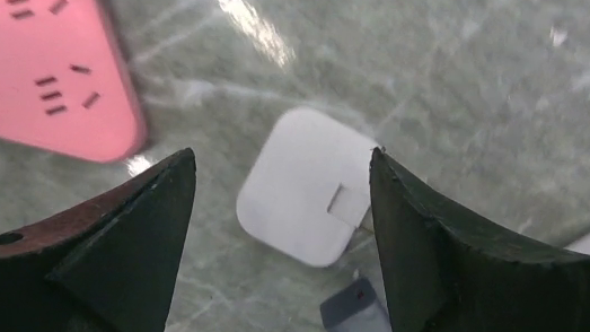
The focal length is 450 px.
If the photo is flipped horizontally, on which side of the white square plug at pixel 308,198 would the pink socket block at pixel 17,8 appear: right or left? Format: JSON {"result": "right"}
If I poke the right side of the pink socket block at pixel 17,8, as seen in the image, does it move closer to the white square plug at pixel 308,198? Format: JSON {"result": "no"}
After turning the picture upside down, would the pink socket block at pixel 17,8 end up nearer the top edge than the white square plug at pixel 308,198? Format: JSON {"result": "no"}
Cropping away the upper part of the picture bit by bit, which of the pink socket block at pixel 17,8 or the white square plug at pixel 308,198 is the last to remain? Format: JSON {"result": "the white square plug"}
